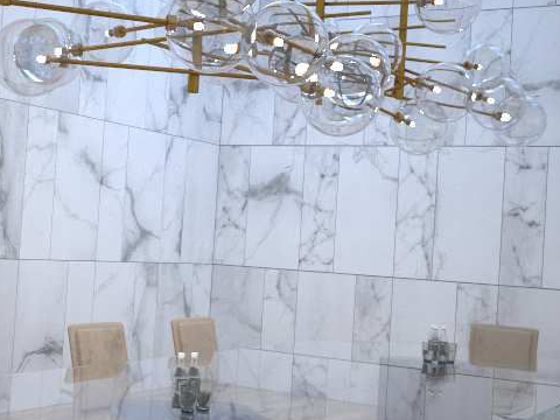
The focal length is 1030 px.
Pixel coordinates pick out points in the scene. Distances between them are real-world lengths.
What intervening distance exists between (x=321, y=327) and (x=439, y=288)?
126 centimetres

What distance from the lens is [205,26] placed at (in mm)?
3090

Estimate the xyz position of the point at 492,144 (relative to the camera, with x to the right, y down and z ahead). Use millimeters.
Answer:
(1918, -596, 9533)

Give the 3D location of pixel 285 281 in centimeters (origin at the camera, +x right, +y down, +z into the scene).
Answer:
(5, 72, 1042)

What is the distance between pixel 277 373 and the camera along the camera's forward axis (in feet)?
17.3

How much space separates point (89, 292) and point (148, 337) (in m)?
1.06

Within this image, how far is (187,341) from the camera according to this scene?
6403 millimetres

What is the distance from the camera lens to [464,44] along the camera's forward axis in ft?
31.9

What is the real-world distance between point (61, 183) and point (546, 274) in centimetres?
429

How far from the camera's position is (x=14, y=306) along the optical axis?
8.15 m

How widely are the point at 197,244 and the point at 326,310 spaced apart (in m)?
1.48

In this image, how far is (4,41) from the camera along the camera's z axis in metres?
3.58

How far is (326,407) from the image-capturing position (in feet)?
14.0

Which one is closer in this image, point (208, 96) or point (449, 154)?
point (449, 154)

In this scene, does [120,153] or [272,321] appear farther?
[272,321]

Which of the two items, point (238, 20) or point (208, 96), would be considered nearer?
point (238, 20)

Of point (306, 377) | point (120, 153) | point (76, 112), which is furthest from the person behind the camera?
point (120, 153)

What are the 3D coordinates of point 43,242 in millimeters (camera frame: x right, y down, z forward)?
(-1950, 265, 8429)

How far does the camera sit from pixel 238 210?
10718mm

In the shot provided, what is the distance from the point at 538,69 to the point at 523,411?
5.41m

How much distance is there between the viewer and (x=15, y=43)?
357cm

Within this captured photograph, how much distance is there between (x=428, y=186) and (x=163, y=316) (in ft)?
9.28

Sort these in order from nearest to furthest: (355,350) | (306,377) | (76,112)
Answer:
(306,377), (355,350), (76,112)
